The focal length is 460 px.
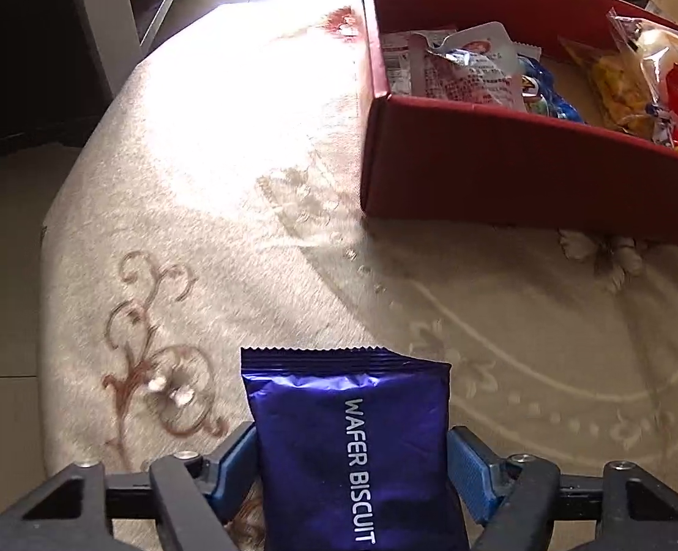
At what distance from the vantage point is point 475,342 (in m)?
0.18

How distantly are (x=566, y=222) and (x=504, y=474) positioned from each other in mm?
148

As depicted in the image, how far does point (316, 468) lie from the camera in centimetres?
13.3

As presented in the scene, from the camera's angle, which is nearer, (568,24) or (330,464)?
(330,464)

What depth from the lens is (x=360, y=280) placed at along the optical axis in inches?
7.54

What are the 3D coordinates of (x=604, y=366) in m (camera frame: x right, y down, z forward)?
(0.120, 0.038, 0.178)

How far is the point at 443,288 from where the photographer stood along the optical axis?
0.19 m

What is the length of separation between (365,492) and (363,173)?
122 mm

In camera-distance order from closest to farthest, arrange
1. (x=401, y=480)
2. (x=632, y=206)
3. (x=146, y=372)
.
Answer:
(x=401, y=480) → (x=146, y=372) → (x=632, y=206)

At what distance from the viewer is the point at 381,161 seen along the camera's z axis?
6.83 inches

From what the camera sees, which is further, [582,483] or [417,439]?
[417,439]

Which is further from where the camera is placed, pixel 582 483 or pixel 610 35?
pixel 610 35

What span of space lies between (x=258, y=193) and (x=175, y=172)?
0.05 m

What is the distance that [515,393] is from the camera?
17.0 centimetres

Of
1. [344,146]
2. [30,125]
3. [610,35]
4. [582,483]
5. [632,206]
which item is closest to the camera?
[582,483]

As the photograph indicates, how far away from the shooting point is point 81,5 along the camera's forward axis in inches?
12.02

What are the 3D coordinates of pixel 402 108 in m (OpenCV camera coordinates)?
(0.021, -0.058, 0.149)

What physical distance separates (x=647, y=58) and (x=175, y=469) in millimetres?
321

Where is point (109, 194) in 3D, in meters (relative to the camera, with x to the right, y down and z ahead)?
(-0.117, -0.044, 0.210)

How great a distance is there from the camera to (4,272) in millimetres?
461

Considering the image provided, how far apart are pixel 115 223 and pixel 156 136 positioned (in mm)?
59

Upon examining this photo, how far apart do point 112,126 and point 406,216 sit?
0.18m

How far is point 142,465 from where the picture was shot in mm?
149
